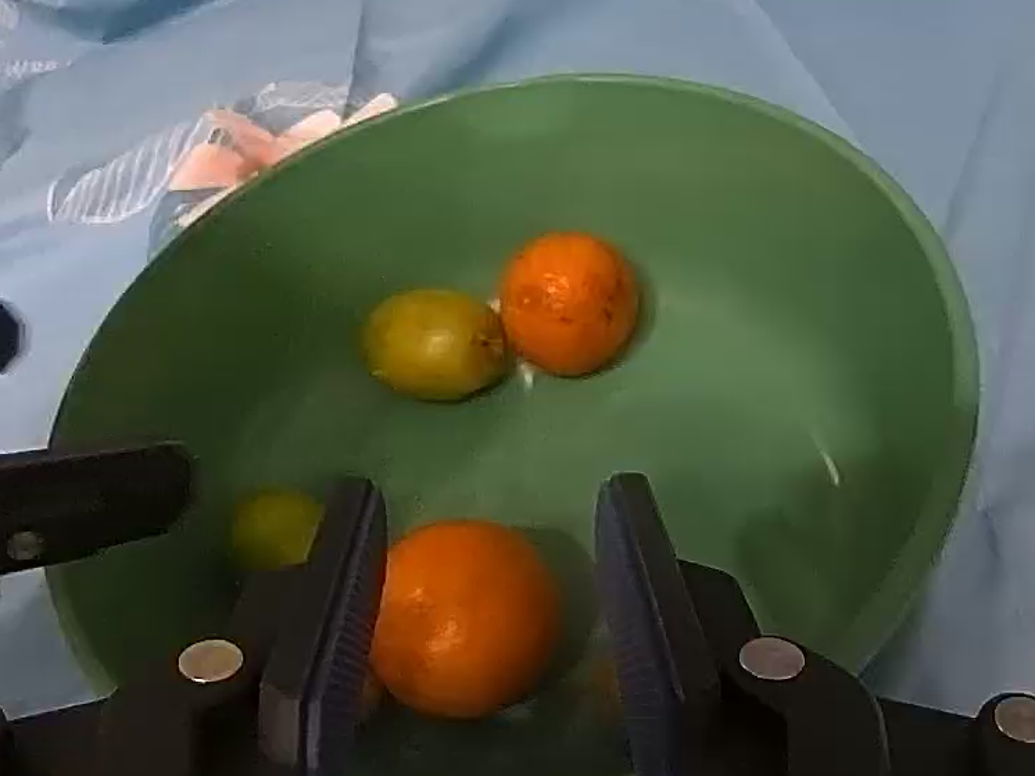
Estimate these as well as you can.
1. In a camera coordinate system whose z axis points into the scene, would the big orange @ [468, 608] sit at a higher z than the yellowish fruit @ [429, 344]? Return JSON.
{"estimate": "no"}
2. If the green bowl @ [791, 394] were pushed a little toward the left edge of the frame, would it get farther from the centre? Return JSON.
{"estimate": "no"}
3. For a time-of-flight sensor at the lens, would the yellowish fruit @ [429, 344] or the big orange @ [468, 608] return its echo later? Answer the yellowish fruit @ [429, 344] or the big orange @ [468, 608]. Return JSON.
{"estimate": "the yellowish fruit"}
